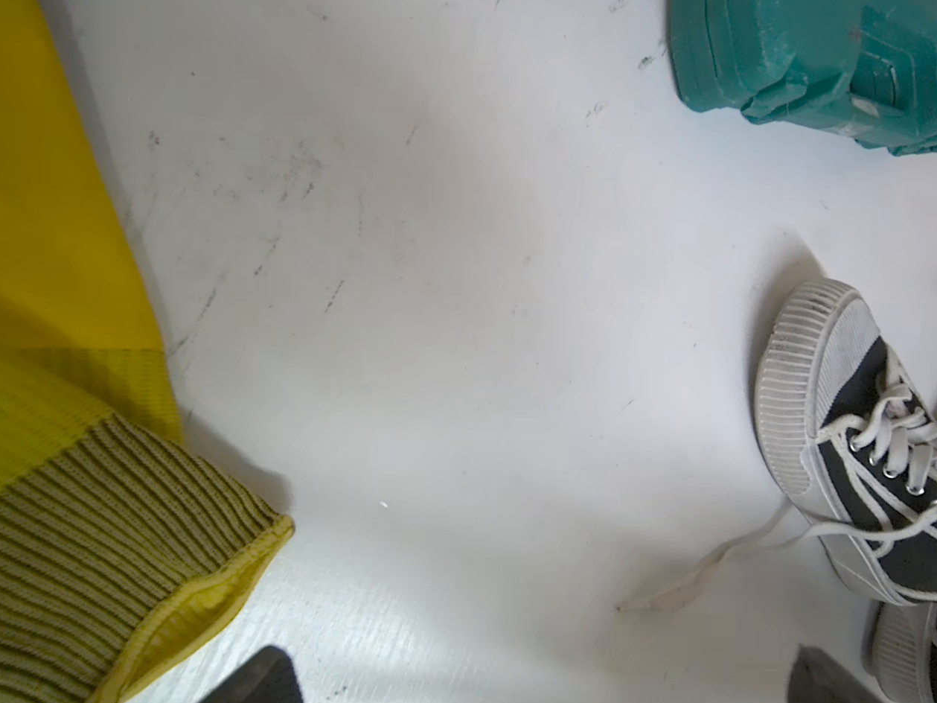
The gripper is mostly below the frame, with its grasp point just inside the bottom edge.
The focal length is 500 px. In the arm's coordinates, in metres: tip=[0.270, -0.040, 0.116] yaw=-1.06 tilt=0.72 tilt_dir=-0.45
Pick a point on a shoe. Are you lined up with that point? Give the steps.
Shoe: pixel (894, 483)
Where the gripper would land if lowered vertically: (376, 523)
Offset right in the image ≈ 0.276 m
Offset up in the image ≈ -0.016 m (measured in the arm's xy plane; from this camera angle, the point appears above the landing spot)
Image right, in the arm's axes = (cos(yaw), sin(yaw)) = (cos(-1.06), sin(-1.06)) = (0.489, -0.872)
Image up, in the arm's axes = (-sin(yaw), cos(yaw)) = (0.872, 0.489)
Move = offset right × image right + offset up × image up = 0.276 × (0.489, -0.872) + (-0.016) × (0.872, 0.489) = (0.121, -0.248) m
Target = tip + move = (0.270, -0.040) + (0.121, -0.248) = (0.391, -0.288) m
Length of the move = √(0.121² + (-0.248)²) = 0.276 m
Lined up (within 0.02 m)? 0.276 ≥ 0.02, so no
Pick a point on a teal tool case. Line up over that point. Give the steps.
Teal tool case: pixel (850, 40)
Where the gripper would land if lowered vertically: (376, 523)
Offset right in the image ≈ 0.189 m
Offset up in the image ≈ 0.183 m
Image right, in the arm's axes = (cos(yaw), sin(yaw)) = (cos(-1.06), sin(-1.06)) = (0.489, -0.872)
Image up, in the arm's axes = (-sin(yaw), cos(yaw)) = (0.872, 0.489)
Move = offset right × image right + offset up × image up = 0.189 × (0.489, -0.872) + 0.183 × (0.872, 0.489) = (0.252, -0.075) m
Target = tip + move = (0.270, -0.040) + (0.252, -0.075) = (0.522, -0.115) m
Length of the move = √(0.252² + (-0.075)²) = 0.263 m
Lined up before moving (within 0.02 m)? 0.263 ≥ 0.02, so no
